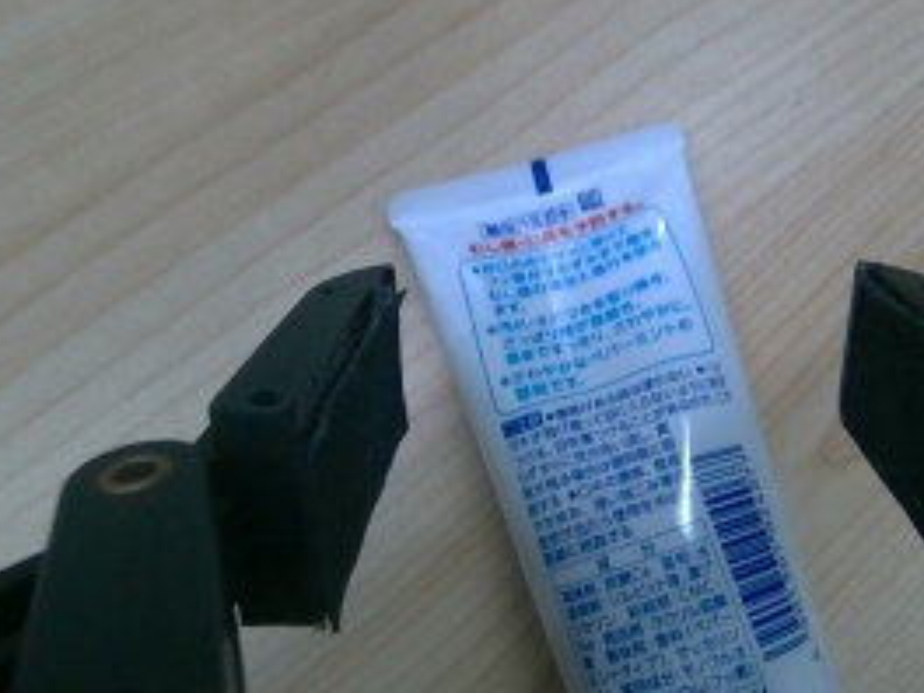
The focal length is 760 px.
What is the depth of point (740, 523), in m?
0.124
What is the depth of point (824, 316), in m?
0.158
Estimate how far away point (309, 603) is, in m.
0.073
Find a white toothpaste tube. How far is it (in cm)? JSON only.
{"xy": [558, 246], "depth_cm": 15.1}
